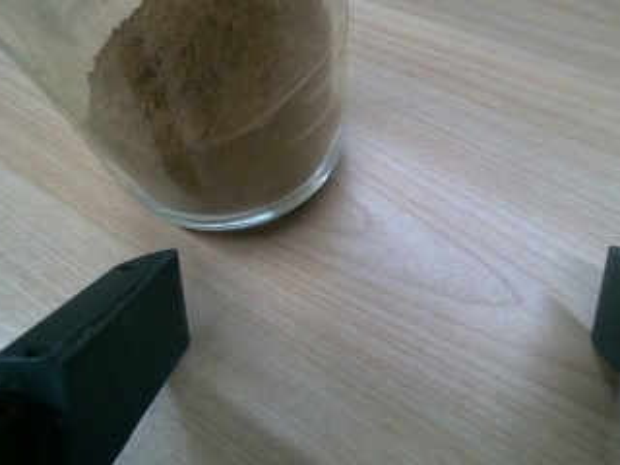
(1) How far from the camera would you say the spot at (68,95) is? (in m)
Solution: 0.073 m, roughly.
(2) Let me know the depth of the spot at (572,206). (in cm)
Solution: Around 11.3 cm.
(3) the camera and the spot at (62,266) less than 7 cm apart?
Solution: No.
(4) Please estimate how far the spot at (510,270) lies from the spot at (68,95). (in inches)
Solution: About 4.1 in.
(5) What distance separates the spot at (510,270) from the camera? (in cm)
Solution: Its depth is about 10.6 cm.
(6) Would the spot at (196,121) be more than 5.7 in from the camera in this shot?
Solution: No.
